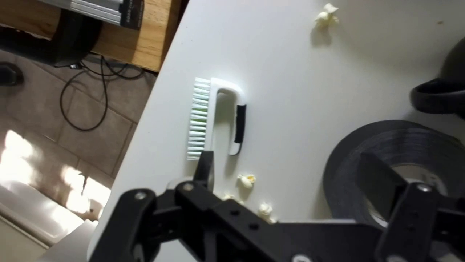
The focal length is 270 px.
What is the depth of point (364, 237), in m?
0.089
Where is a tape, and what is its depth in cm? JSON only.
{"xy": [405, 144], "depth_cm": 26.9}
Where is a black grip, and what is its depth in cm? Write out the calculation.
Position in the image: (241, 107)
Edge pixels: (239, 143), (241, 105)
Size in the image = √((241 - 239)² + (143 - 105)²) = 38 px
True size ≈ 4.7 cm
Depth = focal length · true size / size in the image = 270 · 4.7 / 38 = 33.4 cm
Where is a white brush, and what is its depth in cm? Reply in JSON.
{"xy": [207, 87], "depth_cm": 31.3}
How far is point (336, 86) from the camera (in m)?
0.314
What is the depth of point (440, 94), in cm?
22.7
